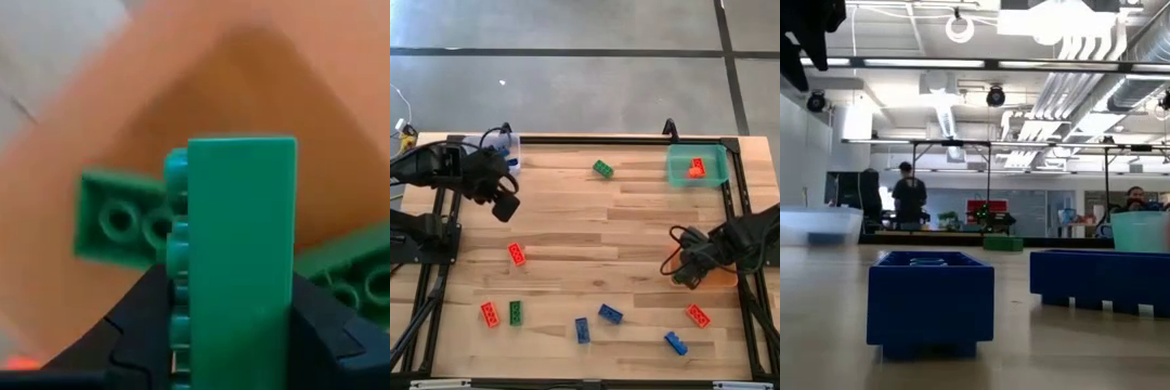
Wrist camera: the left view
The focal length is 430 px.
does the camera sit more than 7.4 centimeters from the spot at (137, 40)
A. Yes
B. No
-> A. Yes
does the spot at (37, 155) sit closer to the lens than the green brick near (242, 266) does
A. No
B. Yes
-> A. No
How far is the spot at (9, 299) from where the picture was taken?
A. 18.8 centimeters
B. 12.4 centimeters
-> A. 18.8 centimeters
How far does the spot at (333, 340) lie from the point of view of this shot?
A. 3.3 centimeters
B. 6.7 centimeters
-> B. 6.7 centimeters
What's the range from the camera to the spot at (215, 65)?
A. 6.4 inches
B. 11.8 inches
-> A. 6.4 inches
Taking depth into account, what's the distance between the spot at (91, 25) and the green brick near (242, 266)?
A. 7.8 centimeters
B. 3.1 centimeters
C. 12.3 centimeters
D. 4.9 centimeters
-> C. 12.3 centimeters
